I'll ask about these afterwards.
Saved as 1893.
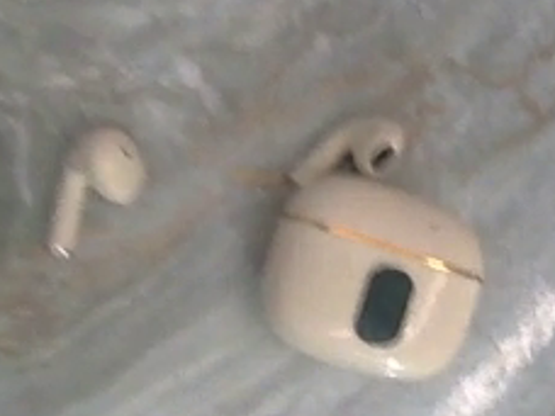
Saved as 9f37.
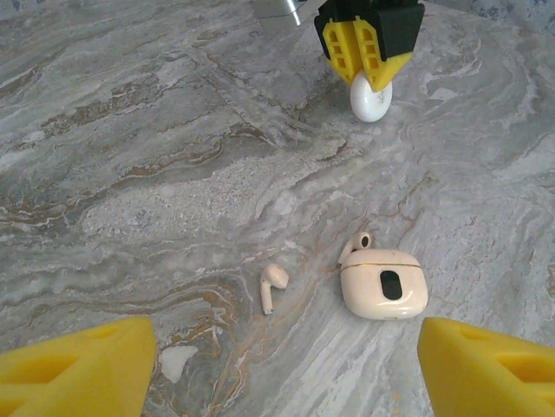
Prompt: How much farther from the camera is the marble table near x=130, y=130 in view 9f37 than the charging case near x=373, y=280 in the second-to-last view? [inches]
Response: 3 inches.

